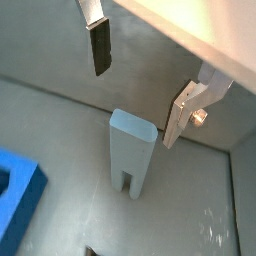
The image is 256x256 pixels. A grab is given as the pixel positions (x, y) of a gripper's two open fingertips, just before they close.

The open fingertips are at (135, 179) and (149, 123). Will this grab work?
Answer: Yes

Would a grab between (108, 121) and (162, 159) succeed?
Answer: Yes

